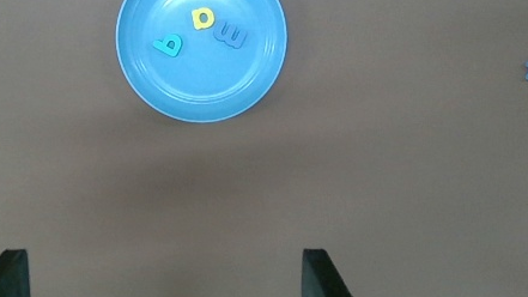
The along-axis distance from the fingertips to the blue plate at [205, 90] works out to 0.402 meters.
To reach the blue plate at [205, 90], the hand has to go right.
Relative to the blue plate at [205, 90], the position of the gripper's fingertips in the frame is lower.
